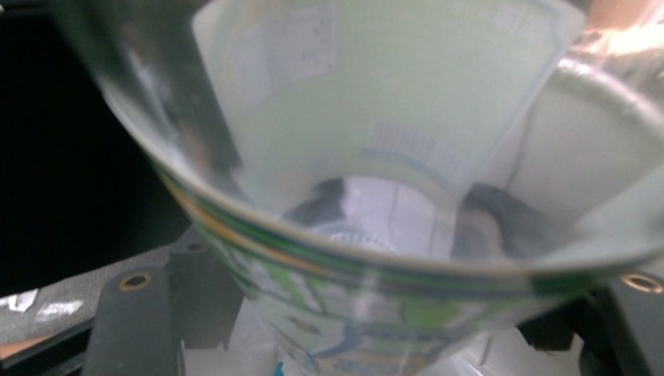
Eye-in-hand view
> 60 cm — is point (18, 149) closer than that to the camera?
No.
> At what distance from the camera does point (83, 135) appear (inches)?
40.0 in.
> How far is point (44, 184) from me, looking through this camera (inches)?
41.0 in.
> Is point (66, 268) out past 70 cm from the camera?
Yes.
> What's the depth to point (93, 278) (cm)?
149.1 cm.
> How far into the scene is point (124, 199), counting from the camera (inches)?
47.5 in.
